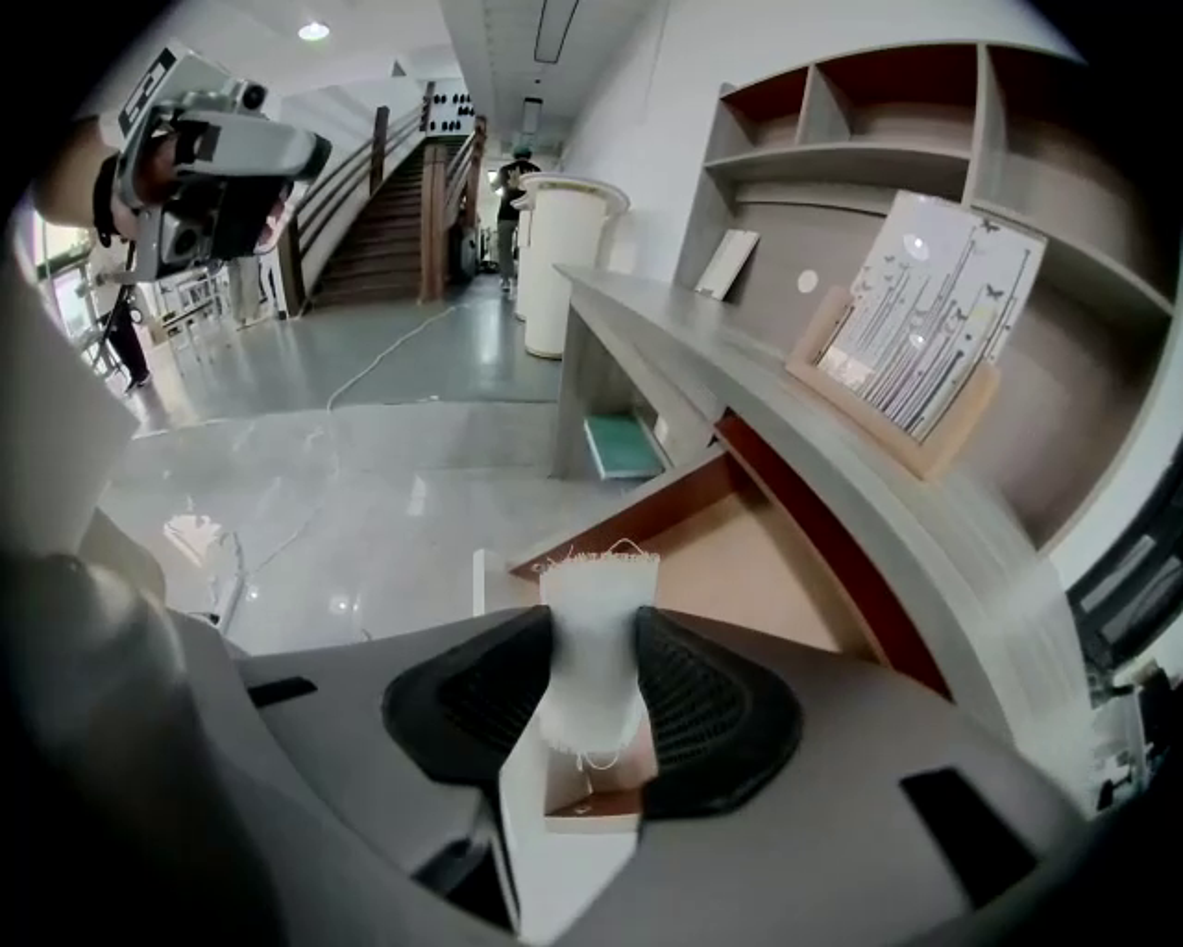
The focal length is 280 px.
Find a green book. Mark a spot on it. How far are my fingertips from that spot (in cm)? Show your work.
Where the fingertips would meet: at (579, 600), depth ≈ 10.7 cm
Green book: at (621, 444), depth ≈ 77.1 cm
Ahead = object depth − fingertip depth = 77.1 − 10.7 = 66.4 cm
Right of the fingertips ≈ 7.9 cm
Down from the fingertips ≈ -12.3 cm
Distance = √(ahead² + right² + down²) = √(66.4² + 7.9² + (-12.3)²) = 68.0 cm
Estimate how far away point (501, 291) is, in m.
2.575
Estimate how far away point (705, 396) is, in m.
0.188
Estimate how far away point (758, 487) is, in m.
0.199
